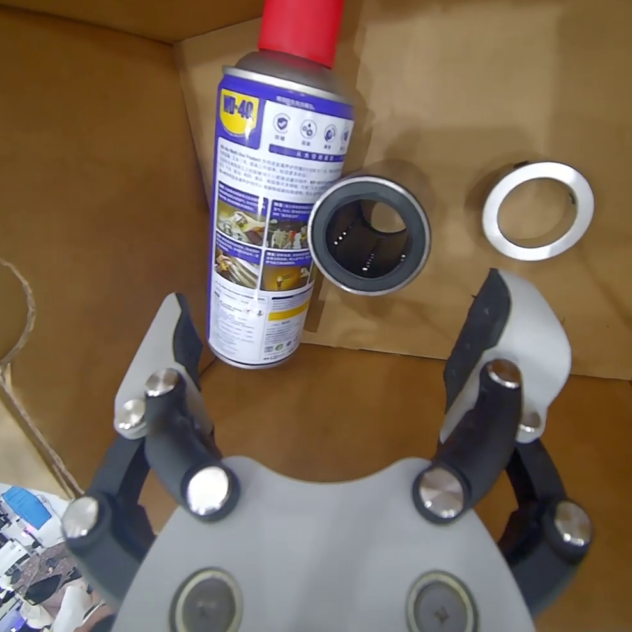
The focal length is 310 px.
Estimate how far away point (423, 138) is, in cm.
16.3
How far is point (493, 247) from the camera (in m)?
0.174
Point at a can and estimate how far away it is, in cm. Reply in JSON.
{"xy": [284, 124], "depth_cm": 12.3}
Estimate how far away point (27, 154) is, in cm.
12.0
